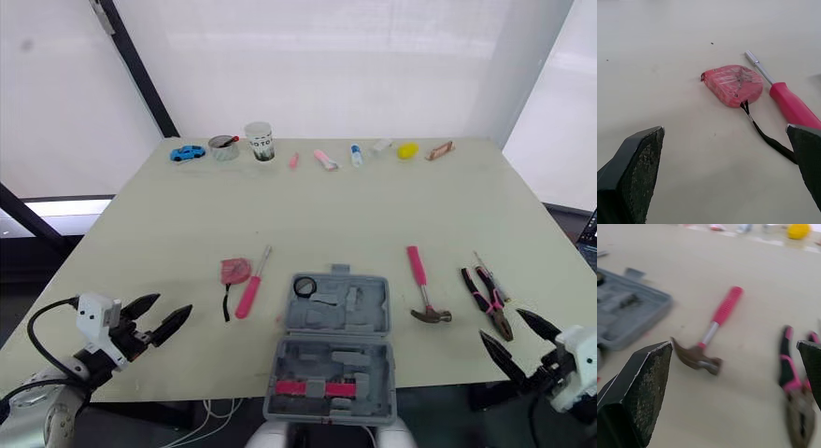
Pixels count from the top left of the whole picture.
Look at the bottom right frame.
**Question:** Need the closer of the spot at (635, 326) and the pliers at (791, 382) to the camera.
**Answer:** The pliers at (791, 382)

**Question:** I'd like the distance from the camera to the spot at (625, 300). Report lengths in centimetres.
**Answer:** 28.3 cm

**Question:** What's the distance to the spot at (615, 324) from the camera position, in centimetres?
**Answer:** 25.1 cm

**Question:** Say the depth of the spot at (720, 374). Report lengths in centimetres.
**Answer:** 20.6 cm

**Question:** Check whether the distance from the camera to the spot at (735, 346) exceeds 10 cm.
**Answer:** Yep

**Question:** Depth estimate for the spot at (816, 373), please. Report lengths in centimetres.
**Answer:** 8.2 cm

